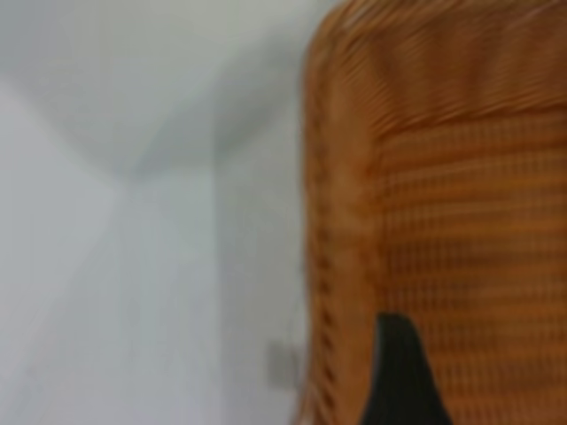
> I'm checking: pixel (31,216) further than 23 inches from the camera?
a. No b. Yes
a.
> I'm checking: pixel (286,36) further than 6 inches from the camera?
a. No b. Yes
b.
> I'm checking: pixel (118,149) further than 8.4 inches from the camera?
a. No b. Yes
b.
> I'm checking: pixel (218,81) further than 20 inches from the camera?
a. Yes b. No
b.
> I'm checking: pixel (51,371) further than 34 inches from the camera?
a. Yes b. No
b.
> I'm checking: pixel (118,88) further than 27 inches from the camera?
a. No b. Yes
a.
